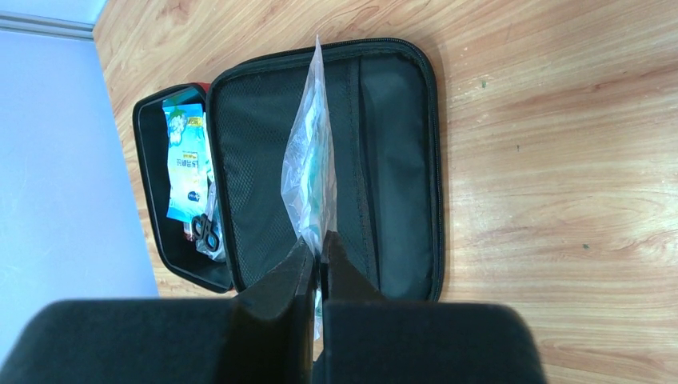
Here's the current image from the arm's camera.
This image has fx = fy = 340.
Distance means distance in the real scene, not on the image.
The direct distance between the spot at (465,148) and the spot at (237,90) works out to twenty-two centimetres.
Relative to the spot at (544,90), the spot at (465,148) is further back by four centimetres.
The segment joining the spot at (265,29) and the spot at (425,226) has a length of thirty centimetres.
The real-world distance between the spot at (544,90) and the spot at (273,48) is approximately thirty centimetres.
